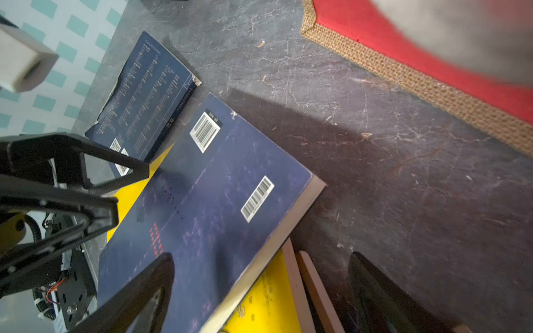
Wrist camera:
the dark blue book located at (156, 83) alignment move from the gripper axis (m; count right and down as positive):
-0.153, -0.062
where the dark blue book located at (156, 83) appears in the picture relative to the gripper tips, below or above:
above
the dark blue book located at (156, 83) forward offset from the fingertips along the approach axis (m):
0.220
